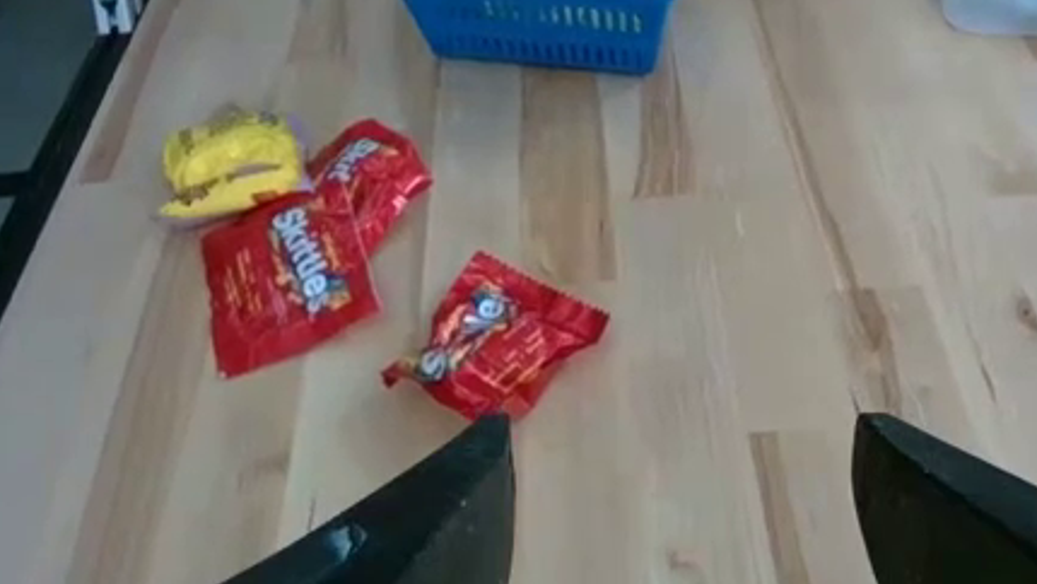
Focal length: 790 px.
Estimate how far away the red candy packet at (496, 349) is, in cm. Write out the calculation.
Actual span ≈ 5.6 cm
Opposite edges: (440, 305), (543, 386)
Apparent span = √((543 - 440)² + (386 - 305)²) = 131 px
Distance from the camera = focal length · actual span / apparent span = 790 · 5.6 / 131 = 33.8 cm
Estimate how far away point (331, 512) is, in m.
0.290
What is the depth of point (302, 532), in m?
0.286
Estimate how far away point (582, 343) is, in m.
0.317
